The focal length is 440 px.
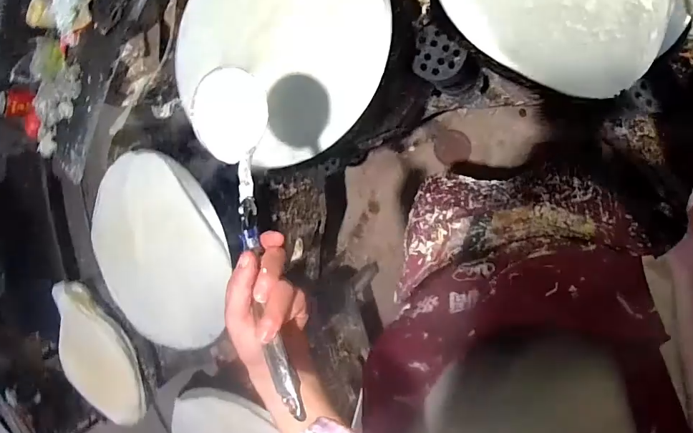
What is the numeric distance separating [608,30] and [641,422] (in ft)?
1.13

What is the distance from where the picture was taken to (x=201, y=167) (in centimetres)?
68.8

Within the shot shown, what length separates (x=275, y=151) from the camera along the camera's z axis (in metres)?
0.65

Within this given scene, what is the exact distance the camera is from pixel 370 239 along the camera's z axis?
1477 mm

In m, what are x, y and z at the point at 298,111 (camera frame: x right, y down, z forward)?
(-0.075, -0.150, 0.631)

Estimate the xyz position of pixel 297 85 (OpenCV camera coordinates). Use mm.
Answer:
(-78, -185, 620)

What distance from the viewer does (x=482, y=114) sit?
4.229ft

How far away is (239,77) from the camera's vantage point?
1.398 ft

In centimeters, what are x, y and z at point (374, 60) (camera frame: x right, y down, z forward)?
(3.2, -21.8, 59.3)

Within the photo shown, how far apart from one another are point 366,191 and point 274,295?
110.5cm

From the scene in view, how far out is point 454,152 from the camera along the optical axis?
4.375 feet

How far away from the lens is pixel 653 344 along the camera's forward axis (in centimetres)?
20.0

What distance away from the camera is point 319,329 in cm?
113.9

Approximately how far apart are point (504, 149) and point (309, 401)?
1110mm

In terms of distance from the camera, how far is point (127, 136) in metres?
1.27
